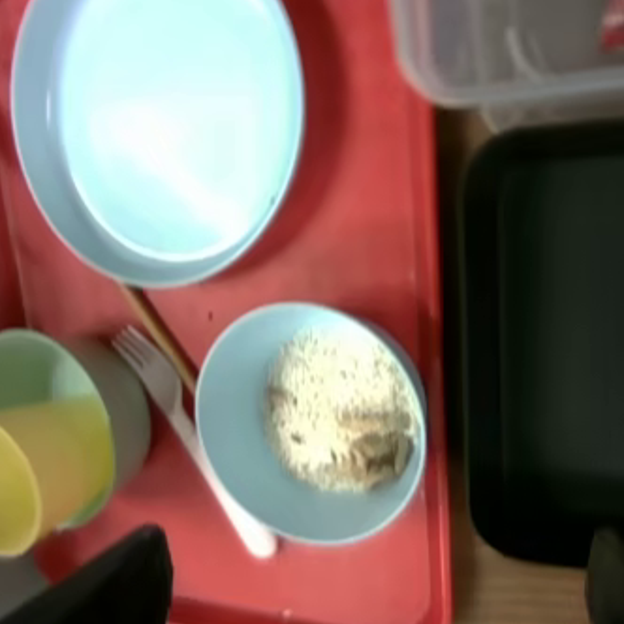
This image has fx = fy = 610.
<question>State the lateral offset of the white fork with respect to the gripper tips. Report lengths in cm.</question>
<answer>Left by 14.5 cm</answer>
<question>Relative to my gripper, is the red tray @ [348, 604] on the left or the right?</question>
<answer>Left</answer>
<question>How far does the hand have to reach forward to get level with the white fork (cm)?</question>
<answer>25.5 cm</answer>
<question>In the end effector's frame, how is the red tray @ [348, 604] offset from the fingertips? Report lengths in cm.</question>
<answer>Left by 1.8 cm; down by 22.0 cm; forward by 18.4 cm</answer>
